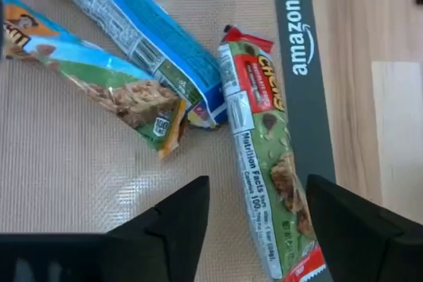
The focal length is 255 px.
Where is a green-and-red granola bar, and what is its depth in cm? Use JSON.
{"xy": [260, 149], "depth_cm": 12.3}
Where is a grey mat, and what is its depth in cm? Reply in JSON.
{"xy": [79, 180], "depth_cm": 14.1}
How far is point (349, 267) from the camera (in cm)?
7.4
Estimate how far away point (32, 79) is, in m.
0.15
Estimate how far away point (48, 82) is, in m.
0.15
